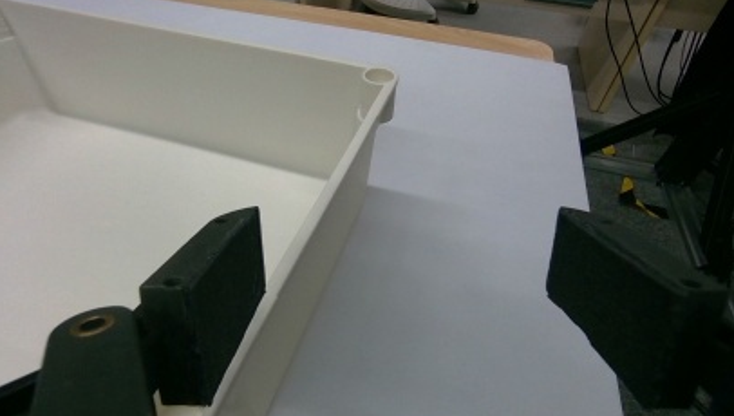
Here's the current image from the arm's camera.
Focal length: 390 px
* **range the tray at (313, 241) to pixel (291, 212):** 0.10 m.
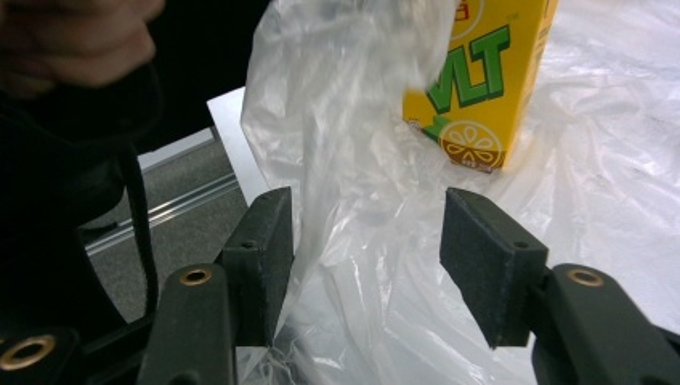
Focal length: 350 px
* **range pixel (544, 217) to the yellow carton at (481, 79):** 0.08 m.
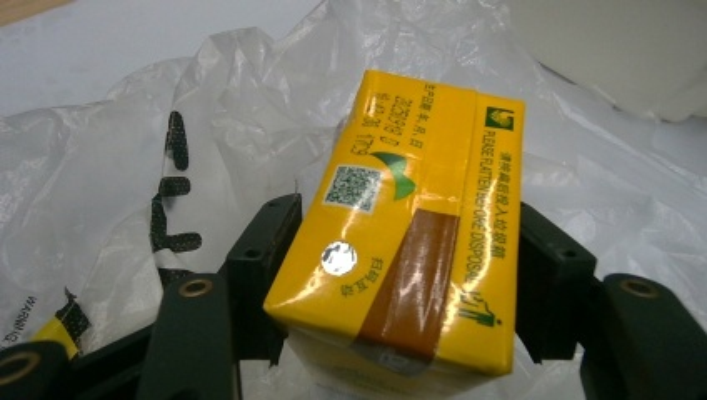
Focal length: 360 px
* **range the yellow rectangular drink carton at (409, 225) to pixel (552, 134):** 0.20 m.
